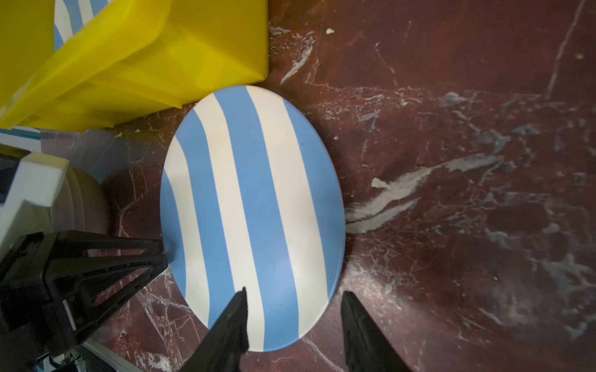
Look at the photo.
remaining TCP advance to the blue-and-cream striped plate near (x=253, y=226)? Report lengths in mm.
Roughly 79 millimeters ahead of the tips.

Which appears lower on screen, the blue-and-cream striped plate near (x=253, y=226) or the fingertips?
In the image, the fingertips appear lower than the blue-and-cream striped plate near (x=253, y=226).

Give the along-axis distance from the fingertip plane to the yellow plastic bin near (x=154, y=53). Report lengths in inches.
Still 2.9 inches.

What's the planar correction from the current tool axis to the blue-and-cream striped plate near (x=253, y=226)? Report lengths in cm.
Shift 3.1 centimeters left and 2.2 centimeters down.

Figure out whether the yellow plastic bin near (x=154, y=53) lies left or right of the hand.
It's left for the yellow plastic bin near (x=154, y=53).

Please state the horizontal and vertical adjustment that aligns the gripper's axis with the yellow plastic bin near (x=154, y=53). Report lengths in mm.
It's 75 millimeters left and 95 millimeters up in the gripper's frame.

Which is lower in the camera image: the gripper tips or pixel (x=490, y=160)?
The gripper tips are lower in the camera image.

